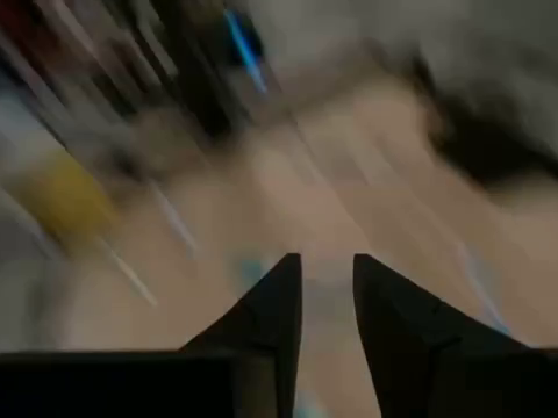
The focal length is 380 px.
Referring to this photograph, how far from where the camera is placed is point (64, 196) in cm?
63.3

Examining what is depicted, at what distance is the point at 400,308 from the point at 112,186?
700 millimetres

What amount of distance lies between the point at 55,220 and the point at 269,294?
0.677 meters

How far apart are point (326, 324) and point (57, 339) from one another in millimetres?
363

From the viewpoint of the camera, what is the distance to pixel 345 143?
0.583m

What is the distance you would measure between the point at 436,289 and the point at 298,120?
0.377m

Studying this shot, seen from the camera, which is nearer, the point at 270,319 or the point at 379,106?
the point at 270,319

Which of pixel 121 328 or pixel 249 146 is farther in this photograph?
pixel 249 146

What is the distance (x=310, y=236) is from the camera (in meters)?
0.494

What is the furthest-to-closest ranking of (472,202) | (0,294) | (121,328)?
1. (0,294)
2. (121,328)
3. (472,202)

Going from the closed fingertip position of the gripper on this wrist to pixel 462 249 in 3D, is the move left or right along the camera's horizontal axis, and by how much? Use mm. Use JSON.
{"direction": "right", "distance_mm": 194}

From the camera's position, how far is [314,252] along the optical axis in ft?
1.564

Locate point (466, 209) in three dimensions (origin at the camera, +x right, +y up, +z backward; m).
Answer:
(0.230, -0.001, -0.449)

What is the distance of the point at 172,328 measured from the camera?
1.541 feet

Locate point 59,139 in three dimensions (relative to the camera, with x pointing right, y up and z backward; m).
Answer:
(-0.346, 0.110, -0.608)

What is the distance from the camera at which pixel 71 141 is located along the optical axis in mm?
651

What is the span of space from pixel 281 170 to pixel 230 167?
93 mm

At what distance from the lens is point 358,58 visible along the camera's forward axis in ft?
2.366

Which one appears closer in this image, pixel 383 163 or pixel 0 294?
pixel 383 163

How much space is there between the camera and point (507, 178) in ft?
1.497

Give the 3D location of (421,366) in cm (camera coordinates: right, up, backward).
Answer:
(2.4, -2.6, -6.2)

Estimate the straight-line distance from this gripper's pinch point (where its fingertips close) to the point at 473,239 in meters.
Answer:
0.377

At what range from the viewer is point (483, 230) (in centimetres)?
42.6

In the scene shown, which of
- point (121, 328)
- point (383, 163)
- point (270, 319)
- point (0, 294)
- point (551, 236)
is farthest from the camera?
point (0, 294)

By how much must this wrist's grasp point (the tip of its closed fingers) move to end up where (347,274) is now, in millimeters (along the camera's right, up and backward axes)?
(65, -60, -335)

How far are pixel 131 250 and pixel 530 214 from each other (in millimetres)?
537

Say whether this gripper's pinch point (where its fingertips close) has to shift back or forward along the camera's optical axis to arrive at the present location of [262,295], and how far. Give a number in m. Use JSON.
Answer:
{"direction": "back", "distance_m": 0.031}
